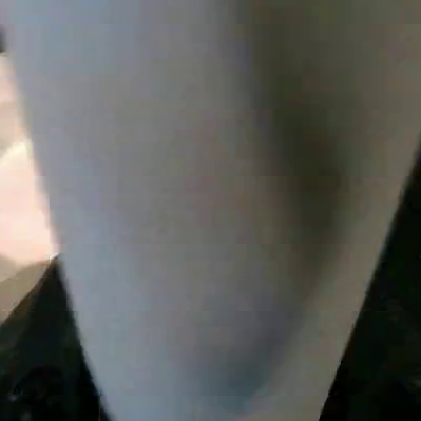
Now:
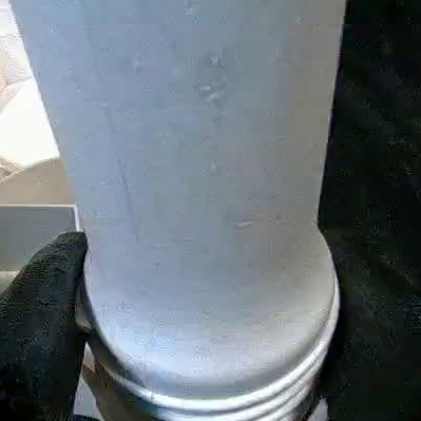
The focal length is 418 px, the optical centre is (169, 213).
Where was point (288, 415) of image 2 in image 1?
out of view
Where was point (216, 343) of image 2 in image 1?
out of view
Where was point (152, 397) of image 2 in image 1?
out of view
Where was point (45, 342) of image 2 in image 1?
on the gripper
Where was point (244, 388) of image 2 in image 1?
out of view
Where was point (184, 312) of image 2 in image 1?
out of view
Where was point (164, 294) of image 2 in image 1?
out of view
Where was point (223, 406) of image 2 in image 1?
out of view
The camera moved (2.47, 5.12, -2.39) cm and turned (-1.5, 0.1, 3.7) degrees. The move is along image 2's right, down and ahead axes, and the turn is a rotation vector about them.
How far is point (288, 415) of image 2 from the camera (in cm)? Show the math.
Match in image 1: out of view, so can't triangulate
Depth ≈ 7.5 cm
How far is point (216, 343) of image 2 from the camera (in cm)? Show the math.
Match in image 1: out of view, so can't triangulate
Depth ≈ 6.7 cm
